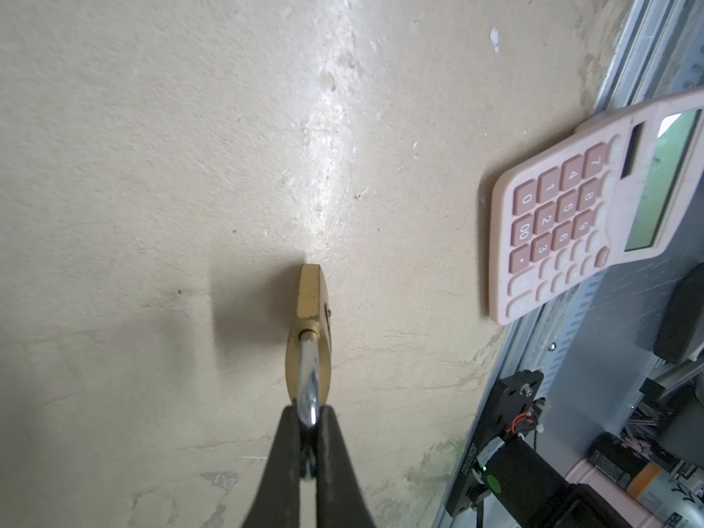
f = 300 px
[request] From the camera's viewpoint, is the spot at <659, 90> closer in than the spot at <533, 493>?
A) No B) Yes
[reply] B
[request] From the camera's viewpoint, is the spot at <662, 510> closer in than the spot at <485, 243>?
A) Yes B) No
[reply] B
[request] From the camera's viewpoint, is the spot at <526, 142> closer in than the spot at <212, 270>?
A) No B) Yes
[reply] A
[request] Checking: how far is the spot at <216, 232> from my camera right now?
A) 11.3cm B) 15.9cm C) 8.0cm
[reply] A
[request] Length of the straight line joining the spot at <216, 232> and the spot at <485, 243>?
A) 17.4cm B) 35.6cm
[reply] A
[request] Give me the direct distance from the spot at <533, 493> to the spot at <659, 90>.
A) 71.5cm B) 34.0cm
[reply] B
